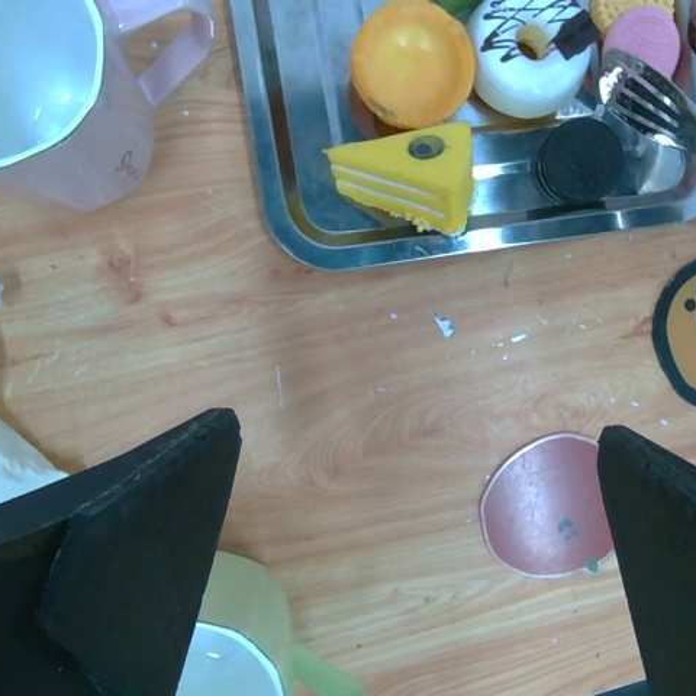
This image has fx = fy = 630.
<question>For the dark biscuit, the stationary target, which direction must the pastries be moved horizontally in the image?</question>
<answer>right</answer>
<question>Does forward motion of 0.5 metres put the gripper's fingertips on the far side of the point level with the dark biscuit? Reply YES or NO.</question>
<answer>YES</answer>
